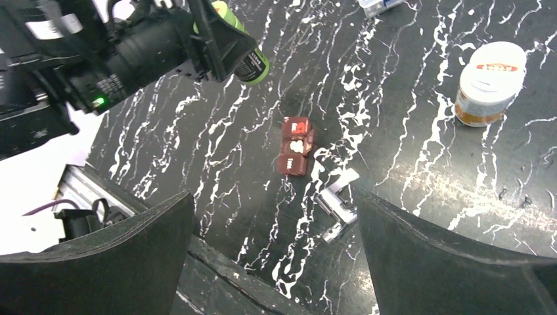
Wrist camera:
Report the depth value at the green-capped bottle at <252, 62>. about 38 centimeters
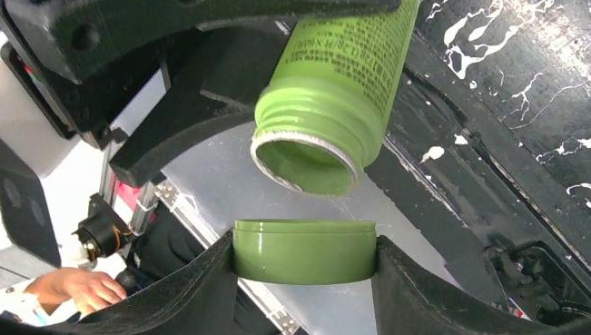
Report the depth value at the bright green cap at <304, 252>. about 11 centimeters
